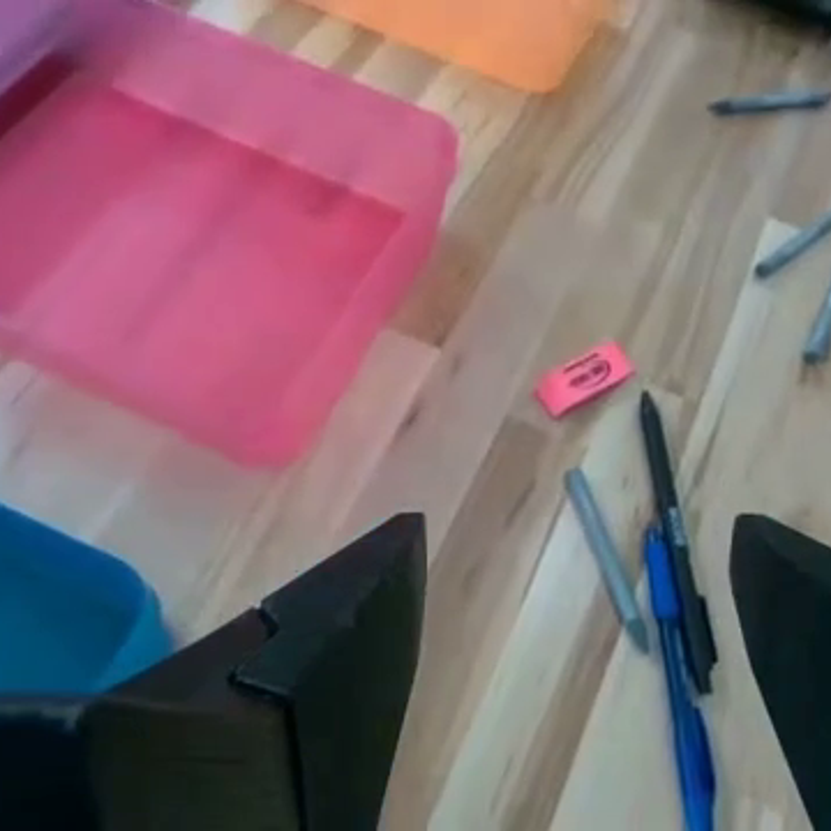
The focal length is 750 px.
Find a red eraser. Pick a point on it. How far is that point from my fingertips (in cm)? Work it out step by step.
Where the fingertips would meet: at (594, 552), depth ≈ 11.0 cm
Red eraser: at (599, 370), depth ≈ 38.2 cm
Ahead = object depth - fingertip depth = 38.2 - 11.0 = 27.2 cm
Right of the fingertips ≈ 2.8 cm
Down from the fingertips ≈ -4.5 cm
Total distance = √(ahead² + right² + down²) = √(27.2² + 2.8² + (-4.5)²) = 27.7 cm
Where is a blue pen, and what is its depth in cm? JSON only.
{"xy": [691, 737], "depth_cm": 30.7}
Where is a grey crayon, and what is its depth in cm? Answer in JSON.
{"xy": [594, 527], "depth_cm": 34.4}
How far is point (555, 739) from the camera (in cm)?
30.7
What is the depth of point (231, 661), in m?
0.063
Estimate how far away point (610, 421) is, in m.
0.376
